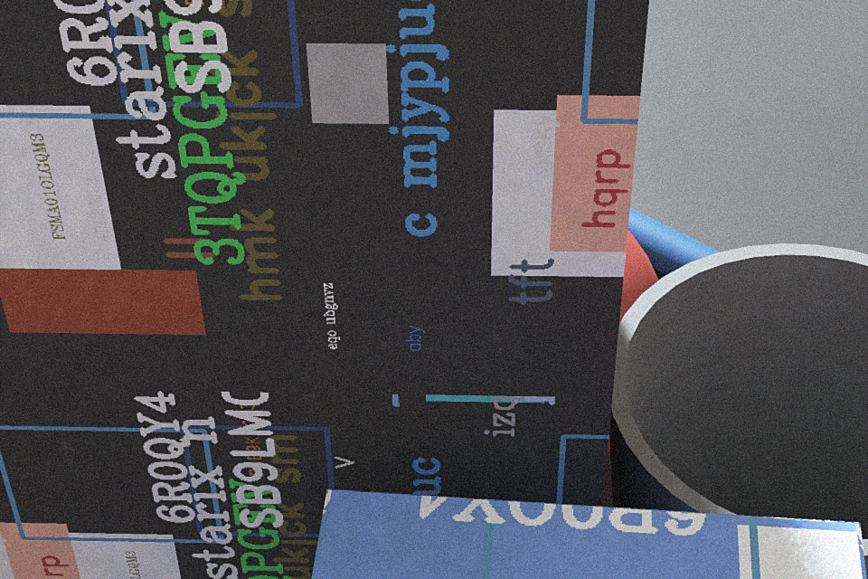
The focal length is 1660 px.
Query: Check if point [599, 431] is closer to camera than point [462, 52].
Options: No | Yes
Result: No
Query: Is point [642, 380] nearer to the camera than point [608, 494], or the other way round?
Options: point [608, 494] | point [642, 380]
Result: point [642, 380]
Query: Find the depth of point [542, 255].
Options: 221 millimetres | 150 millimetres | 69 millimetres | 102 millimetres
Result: 221 millimetres
